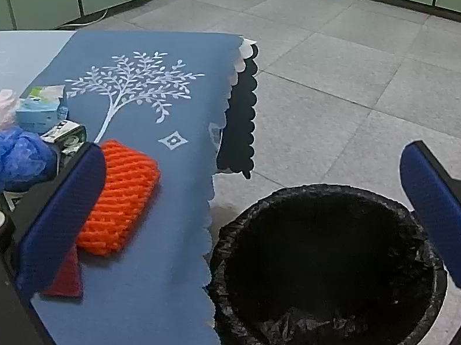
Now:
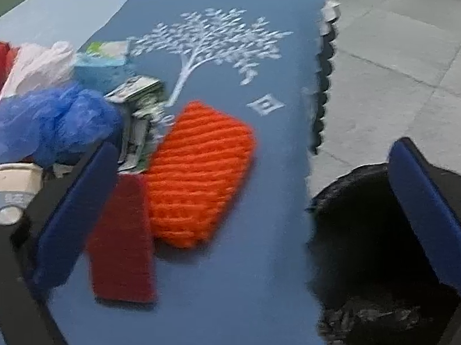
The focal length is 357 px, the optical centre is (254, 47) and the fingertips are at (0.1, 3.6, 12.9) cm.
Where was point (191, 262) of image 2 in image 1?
[106, 267]
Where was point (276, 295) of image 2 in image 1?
[175, 294]
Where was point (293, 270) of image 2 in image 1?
[193, 276]
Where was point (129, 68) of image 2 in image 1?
[62, 111]
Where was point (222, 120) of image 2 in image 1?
[130, 155]
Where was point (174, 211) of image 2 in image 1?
[91, 227]
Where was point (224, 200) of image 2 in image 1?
[130, 219]
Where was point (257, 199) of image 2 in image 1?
[160, 219]
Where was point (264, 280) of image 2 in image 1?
[164, 283]
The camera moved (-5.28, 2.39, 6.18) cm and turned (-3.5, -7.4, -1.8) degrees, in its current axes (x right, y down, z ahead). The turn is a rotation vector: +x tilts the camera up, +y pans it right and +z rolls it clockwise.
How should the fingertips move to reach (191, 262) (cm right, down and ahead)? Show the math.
Same point in image 1: (106, 267)
Lens distortion: too large to triangulate
Estimated depth: about 19.7 cm
Right of the camera: about -4.1 cm
Down from the camera: about 13.9 cm
Offset = (right, down, depth) - fingertips = (-4.1, 13.9, 19.7) - (0.1, 3.6, 12.9) = (-4.2, 10.3, 6.8) cm
If I closed now, would that point be between the fingertips? no
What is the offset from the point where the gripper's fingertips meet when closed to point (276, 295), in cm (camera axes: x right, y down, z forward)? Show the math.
Same point in image 1: (175, 294)
Lens distortion: too large to triangulate
Estimated depth: about 18.1 cm
Right of the camera: about 1.4 cm
Down from the camera: about 15.3 cm
Offset = (right, down, depth) - fingertips = (1.4, 15.3, 18.1) - (0.1, 3.6, 12.9) = (1.3, 11.7, 5.2) cm
If I closed now, would that point be between the fingertips? no
